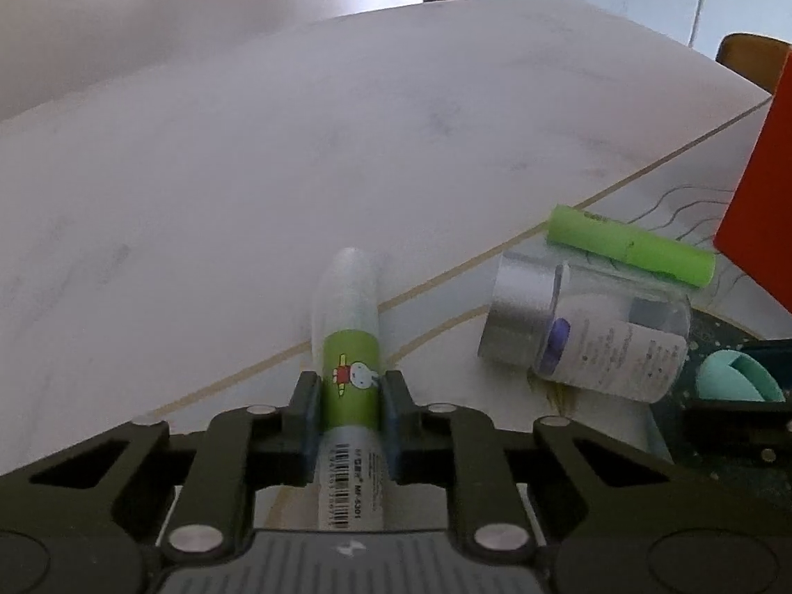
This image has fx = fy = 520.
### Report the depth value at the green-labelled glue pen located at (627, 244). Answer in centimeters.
Around 20.1 centimeters.

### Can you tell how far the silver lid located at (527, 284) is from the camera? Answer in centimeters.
It's roughly 15.7 centimeters from the lens.

